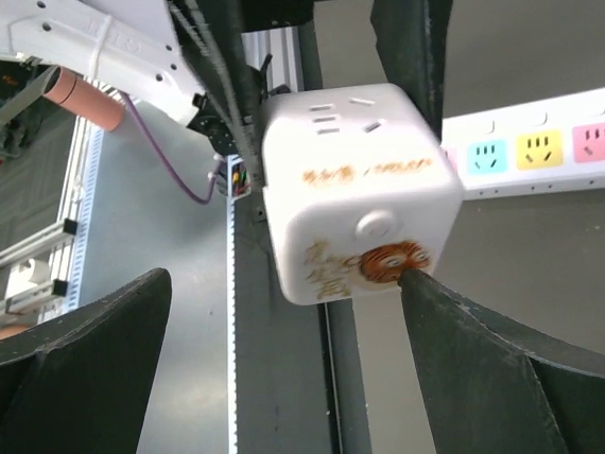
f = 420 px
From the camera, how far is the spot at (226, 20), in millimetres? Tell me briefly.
Approximately 125 mm.
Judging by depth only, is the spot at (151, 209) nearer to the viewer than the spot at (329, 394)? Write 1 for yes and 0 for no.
0
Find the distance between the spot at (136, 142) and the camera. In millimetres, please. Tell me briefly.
Depth: 777 mm.
